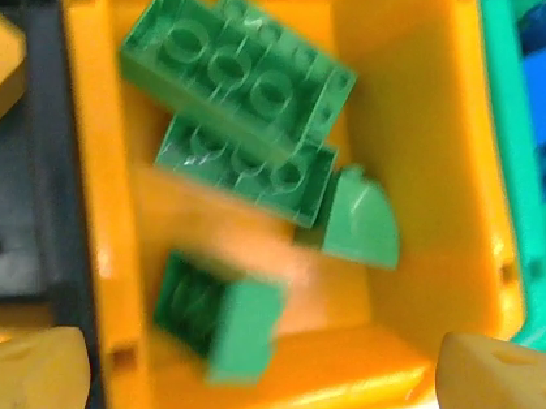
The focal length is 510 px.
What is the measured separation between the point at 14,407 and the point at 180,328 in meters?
0.111

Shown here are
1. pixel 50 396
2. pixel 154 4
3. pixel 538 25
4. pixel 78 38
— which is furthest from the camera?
pixel 538 25

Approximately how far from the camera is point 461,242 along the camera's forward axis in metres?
0.167

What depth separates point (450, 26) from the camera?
15.7 cm

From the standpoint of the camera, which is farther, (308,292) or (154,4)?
(308,292)

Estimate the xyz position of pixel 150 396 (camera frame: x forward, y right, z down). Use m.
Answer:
(0.123, -0.029, 0.045)

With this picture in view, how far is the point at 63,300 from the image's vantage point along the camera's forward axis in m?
0.118

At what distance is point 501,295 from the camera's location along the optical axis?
15.7 centimetres

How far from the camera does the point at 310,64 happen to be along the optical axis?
194 mm

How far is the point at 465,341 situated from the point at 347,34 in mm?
157

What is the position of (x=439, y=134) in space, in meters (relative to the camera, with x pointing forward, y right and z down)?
(0.167, 0.054, -0.023)

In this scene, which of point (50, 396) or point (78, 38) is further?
point (78, 38)

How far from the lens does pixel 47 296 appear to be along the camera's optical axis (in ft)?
0.385

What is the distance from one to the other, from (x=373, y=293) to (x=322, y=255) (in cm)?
2.8

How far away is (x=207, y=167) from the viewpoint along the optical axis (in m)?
0.185

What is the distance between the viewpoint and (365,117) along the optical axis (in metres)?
0.209

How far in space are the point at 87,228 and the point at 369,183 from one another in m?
0.109

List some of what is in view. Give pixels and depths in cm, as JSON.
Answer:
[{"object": "blurred green brick", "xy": [216, 314], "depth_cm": 16.5}, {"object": "yellow-orange bin", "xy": [411, 9], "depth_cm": 17.2}]
